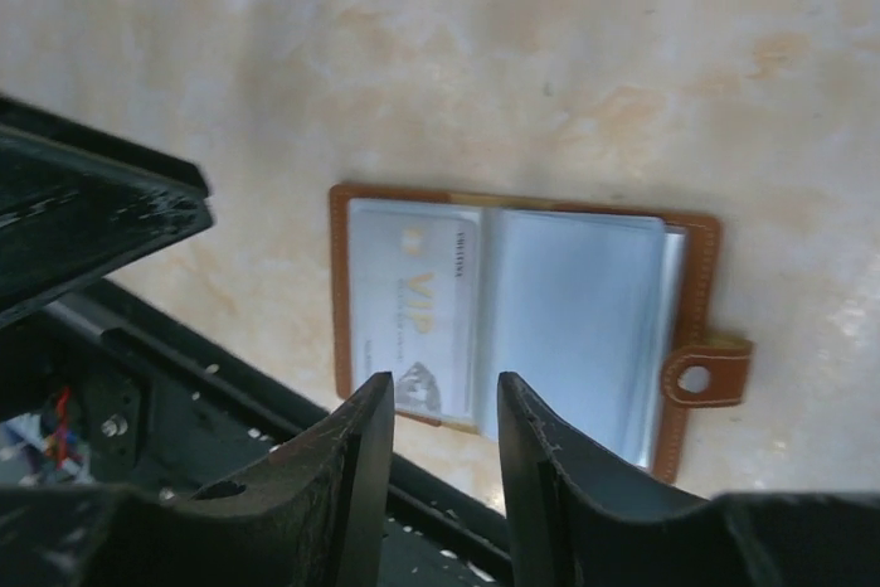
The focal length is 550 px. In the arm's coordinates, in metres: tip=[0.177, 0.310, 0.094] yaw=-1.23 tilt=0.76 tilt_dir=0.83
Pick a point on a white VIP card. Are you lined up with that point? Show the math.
White VIP card: pixel (413, 239)
Going straight down, the gripper lands at: (520, 325)
Offset right in the image ≈ -0.050 m
Offset up in the image ≈ 0.030 m
Image right, in the arm's axes = (cos(yaw), sin(yaw)) = (cos(-1.23), sin(-1.23)) = (0.334, -0.942)
Image up, in the arm's axes = (-sin(yaw), cos(yaw)) = (0.942, 0.334)
Move = offset right × image right + offset up × image up = -0.050 × (0.334, -0.942) + 0.030 × (0.942, 0.334) = (0.012, 0.057) m
Goal = tip + move = (0.177, 0.310) + (0.012, 0.057) = (0.189, 0.367) m
Distance to move = √(0.012² + 0.057²) = 0.058 m
Lined up (within 0.02 m)? 0.058 ≥ 0.02, so no
